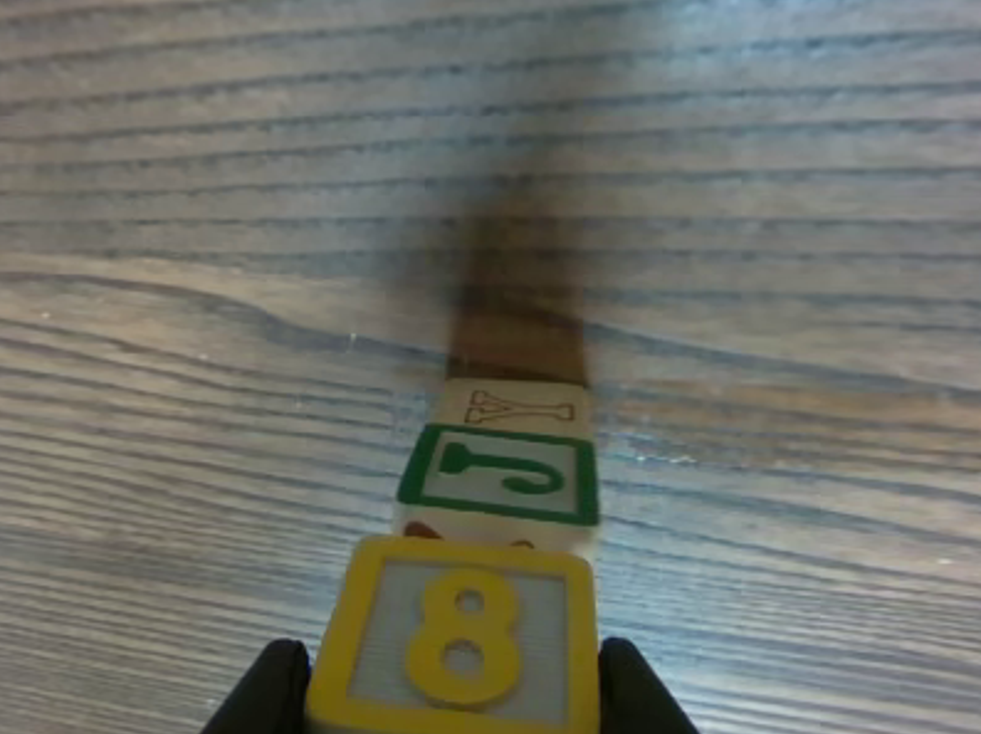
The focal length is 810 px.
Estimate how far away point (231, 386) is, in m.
0.179
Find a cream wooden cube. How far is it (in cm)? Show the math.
Pixel: (455, 695)
Endpoints: (310, 691), (596, 691)
Size in pixels = 596 - 310 = 286 px
Real size ≈ 2.8 cm
Distance = focal length * real size / size in pixels = 810 * 2.8 / 286 = 7.9 cm
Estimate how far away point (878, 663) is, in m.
0.177
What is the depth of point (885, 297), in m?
0.149
